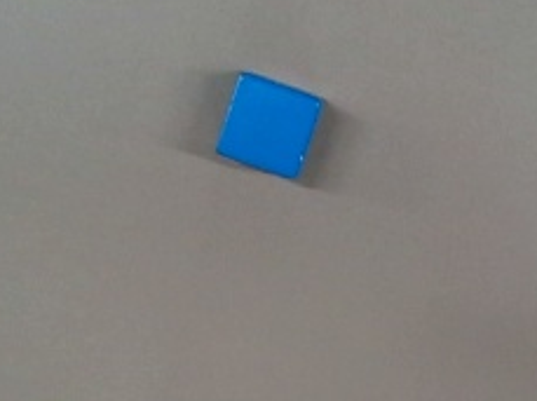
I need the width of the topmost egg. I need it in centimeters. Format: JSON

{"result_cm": null}

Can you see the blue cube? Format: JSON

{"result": true}

